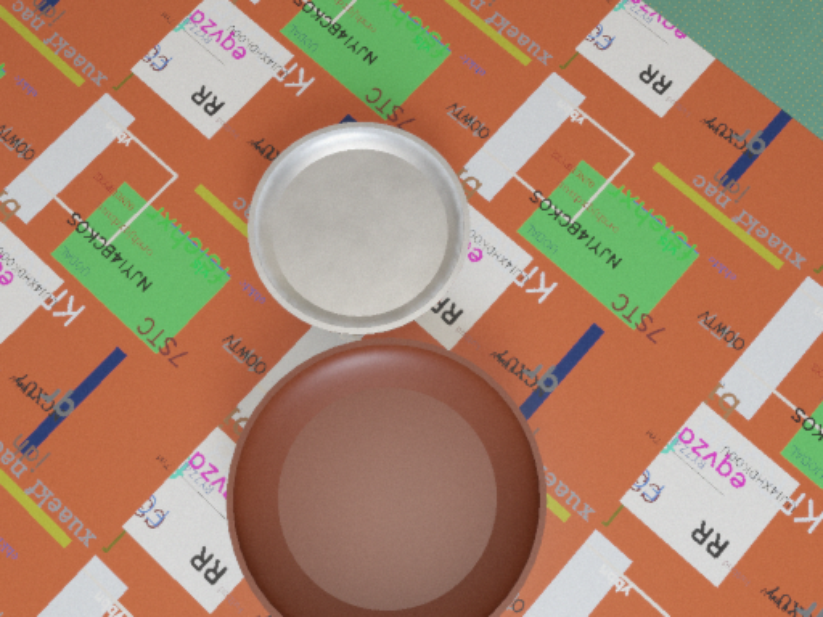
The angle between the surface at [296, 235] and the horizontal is 0 deg.
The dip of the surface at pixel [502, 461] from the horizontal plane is 23 deg.
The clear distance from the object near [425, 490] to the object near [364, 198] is 0.008 m.
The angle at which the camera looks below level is 77 deg.
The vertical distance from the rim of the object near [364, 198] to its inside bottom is 0.013 m.
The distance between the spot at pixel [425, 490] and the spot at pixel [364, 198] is 0.225 m.
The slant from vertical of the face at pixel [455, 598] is 68 deg.
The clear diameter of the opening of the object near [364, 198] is 0.157 m.
